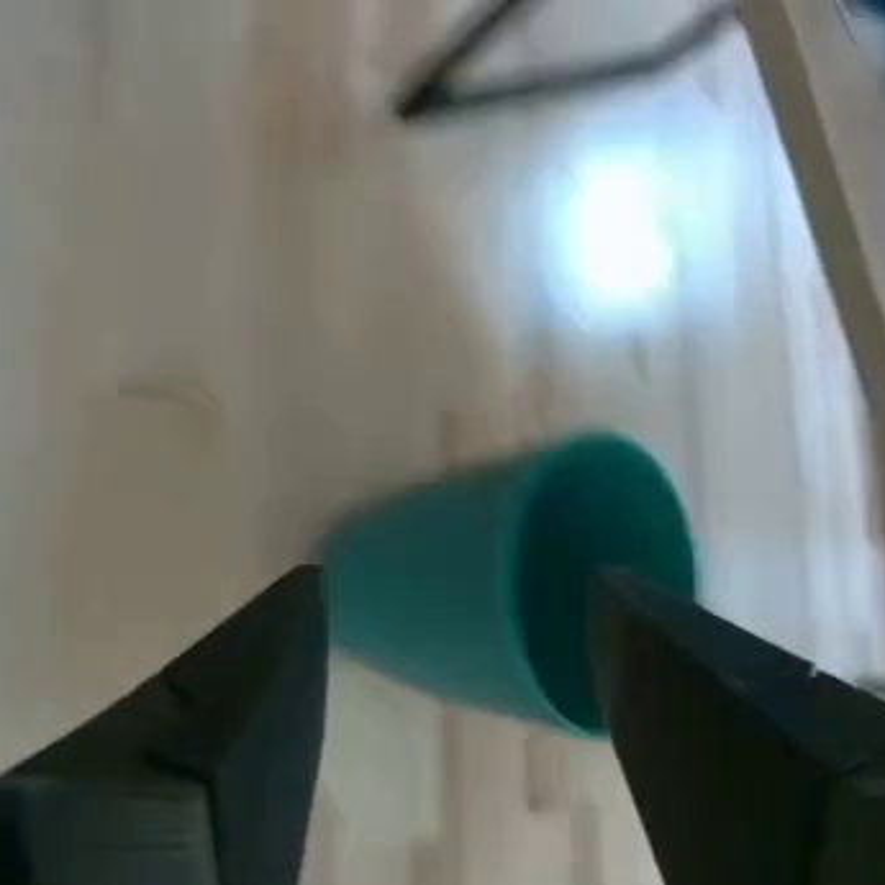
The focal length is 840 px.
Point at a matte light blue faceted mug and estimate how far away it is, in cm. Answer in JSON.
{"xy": [465, 563], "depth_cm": 20.1}
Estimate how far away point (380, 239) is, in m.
0.311
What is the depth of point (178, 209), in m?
0.261
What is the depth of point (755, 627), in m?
0.432
